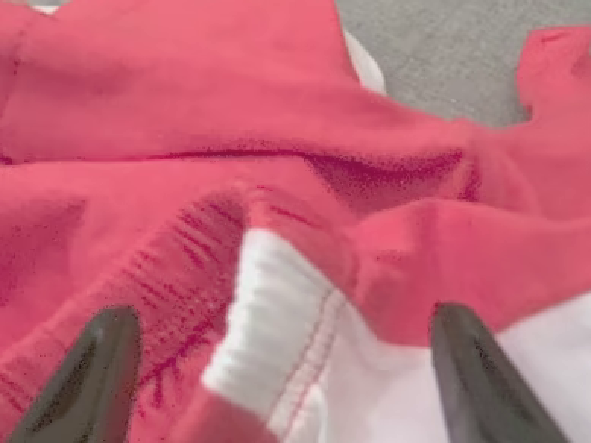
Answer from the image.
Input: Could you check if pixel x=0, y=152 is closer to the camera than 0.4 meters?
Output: Yes.
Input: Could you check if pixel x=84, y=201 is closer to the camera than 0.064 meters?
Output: No.
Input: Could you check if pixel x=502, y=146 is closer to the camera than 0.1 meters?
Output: No.
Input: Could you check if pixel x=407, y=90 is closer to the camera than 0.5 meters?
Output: Yes.
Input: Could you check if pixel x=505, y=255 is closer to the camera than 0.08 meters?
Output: No.
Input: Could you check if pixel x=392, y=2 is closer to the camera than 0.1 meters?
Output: No.
